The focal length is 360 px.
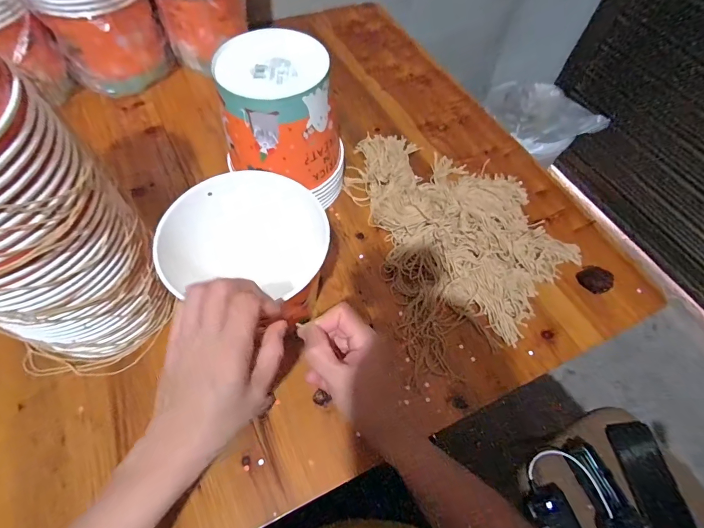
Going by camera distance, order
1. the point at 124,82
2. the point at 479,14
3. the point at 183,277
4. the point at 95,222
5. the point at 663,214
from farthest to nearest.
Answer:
the point at 663,214 → the point at 479,14 → the point at 124,82 → the point at 183,277 → the point at 95,222

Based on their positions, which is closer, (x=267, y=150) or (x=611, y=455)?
(x=267, y=150)

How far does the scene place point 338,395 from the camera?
0.283 meters

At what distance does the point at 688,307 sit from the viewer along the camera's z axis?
1230mm

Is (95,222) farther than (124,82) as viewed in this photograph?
No

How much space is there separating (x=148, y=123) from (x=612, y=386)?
1.405 meters

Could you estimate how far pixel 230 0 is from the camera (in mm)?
592

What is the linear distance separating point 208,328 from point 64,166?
0.581 feet

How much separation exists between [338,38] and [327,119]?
43.2 cm

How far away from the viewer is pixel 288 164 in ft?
1.446

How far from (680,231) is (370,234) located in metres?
1.249

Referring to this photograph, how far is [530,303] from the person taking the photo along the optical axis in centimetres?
46.1

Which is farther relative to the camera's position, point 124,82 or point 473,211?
point 124,82

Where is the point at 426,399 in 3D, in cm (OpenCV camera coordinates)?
(8.4, 15.4, 40.2)

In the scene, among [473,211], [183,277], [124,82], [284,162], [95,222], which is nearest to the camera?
[95,222]

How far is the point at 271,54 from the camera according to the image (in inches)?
16.71

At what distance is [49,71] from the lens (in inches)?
23.39

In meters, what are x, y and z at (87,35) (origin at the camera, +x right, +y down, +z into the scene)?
(-0.408, -0.352, 0.553)

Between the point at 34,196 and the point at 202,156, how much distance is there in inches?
13.73

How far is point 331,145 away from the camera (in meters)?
0.463

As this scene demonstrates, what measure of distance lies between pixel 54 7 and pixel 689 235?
166.6cm

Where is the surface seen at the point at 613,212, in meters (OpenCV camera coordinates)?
(1.021, -0.199, 1.408)

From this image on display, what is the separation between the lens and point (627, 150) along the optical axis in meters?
1.219
